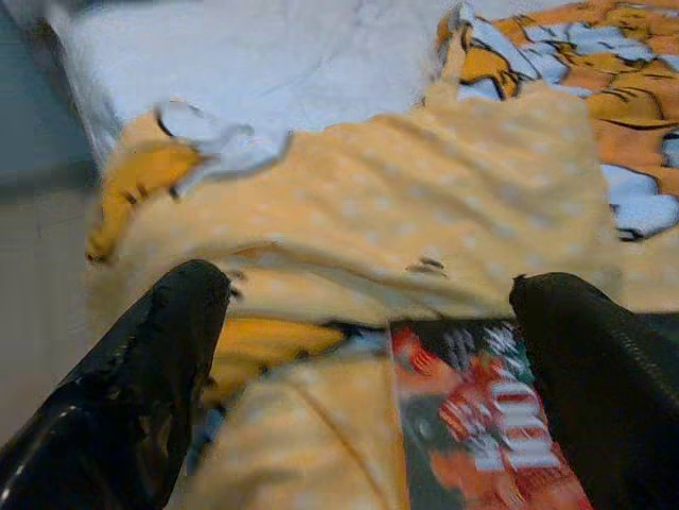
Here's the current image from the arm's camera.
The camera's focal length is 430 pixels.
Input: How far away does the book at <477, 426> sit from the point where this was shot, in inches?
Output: Roughly 8.6 in.
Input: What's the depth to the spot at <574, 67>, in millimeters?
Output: 605 mm.
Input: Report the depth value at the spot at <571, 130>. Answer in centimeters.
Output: The camera is 31.5 cm from the spot at <571, 130>.
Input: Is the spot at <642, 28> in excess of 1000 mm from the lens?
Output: Nope.
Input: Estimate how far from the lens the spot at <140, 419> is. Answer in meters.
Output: Looks like 0.062 m.
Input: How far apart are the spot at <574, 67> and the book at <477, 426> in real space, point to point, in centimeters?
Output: I get 58.5 cm.
